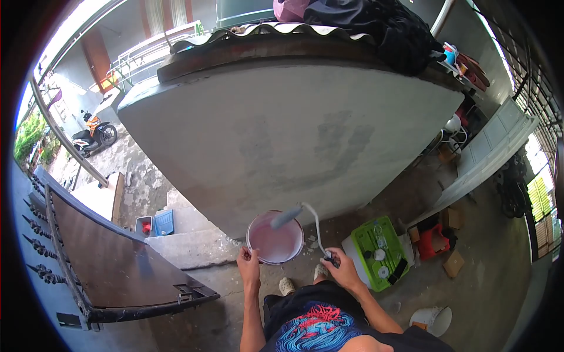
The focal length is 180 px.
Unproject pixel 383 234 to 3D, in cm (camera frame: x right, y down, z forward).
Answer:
(69.1, 42.3, 118.8)

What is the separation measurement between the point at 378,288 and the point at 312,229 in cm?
76.3

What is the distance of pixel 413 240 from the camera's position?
1.426m

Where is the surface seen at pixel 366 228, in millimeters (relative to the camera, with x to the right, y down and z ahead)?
(565, 377, 1249)

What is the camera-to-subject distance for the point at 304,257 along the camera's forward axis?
1.412m

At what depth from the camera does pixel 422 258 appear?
4.381ft

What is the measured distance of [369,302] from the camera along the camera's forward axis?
37.1 cm

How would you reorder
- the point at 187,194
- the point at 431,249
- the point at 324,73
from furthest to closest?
1. the point at 431,249
2. the point at 187,194
3. the point at 324,73

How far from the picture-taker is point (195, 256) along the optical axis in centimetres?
124.0

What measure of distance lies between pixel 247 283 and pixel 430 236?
1684 millimetres

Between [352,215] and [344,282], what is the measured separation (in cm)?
128.4

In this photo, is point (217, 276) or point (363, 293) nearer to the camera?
point (363, 293)

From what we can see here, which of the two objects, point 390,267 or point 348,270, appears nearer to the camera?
point 348,270

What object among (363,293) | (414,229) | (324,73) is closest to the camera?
(324,73)

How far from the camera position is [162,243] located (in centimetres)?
125.4

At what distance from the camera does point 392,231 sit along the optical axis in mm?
1229

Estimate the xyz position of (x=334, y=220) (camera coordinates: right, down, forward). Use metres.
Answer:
(0.392, 0.379, 1.591)

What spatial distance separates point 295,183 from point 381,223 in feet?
2.924

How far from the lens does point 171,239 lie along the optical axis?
4.204 feet

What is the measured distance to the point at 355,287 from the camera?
1.333 ft

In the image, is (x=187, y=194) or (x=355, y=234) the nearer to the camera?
(x=187, y=194)

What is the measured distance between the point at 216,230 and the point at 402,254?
154.4 centimetres

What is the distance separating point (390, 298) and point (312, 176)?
4.946 ft
